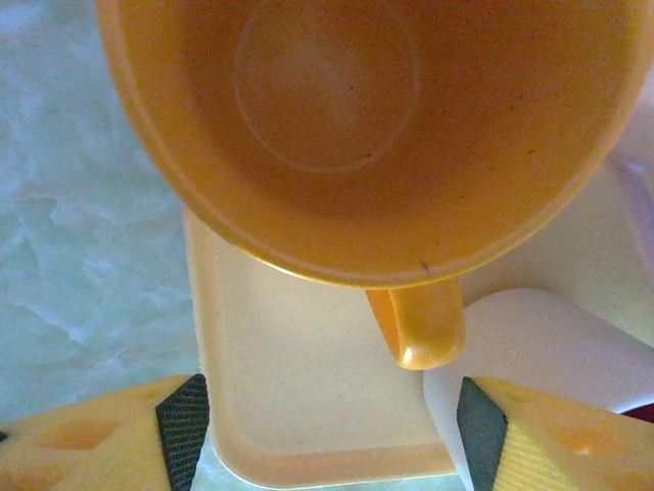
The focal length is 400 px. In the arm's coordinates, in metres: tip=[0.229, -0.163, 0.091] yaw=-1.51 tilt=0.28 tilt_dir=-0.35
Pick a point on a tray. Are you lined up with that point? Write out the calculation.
Tray: pixel (296, 378)
Where the gripper would land: (312, 269)
Offset right in the image: about -0.007 m
Offset up in the image: about -0.052 m
Image right, in the arm's axes = (cos(yaw), sin(yaw)) = (cos(-1.51), sin(-1.51)) = (0.061, -0.998)
Image up, in the arm's axes = (-sin(yaw), cos(yaw)) = (0.998, 0.061)
Move = offset right * image right + offset up * image up = -0.007 * (0.061, -0.998) + (-0.052) * (0.998, 0.061) = (-0.052, 0.004) m
Goal = tip + move = (0.229, -0.163) + (-0.052, 0.004) = (0.177, -0.159) m
Length of the move = sqrt((-0.052)^2 + 0.004^2) = 0.052 m
Lined up (within 0.02 m)? 0.052 >= 0.02, so no
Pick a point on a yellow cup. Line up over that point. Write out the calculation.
Yellow cup: pixel (327, 133)
Where the gripper would land: (312, 269)
Offset right in the image: about 0.006 m
Offset up in the image: about 0.055 m
Image right, in the arm's axes = (cos(yaw), sin(yaw)) = (cos(-1.51), sin(-1.51)) = (0.061, -0.998)
Image up, in the arm's axes = (-sin(yaw), cos(yaw)) = (0.998, 0.061)
Move = offset right * image right + offset up * image up = 0.006 * (0.061, -0.998) + 0.055 * (0.998, 0.061) = (0.055, -0.003) m
Goal = tip + move = (0.229, -0.163) + (0.055, -0.003) = (0.284, -0.166) m
Length of the move = sqrt(0.055^2 + (-0.003)^2) = 0.055 m
Lined up already (within 0.02 m)? 0.055 >= 0.02, so no
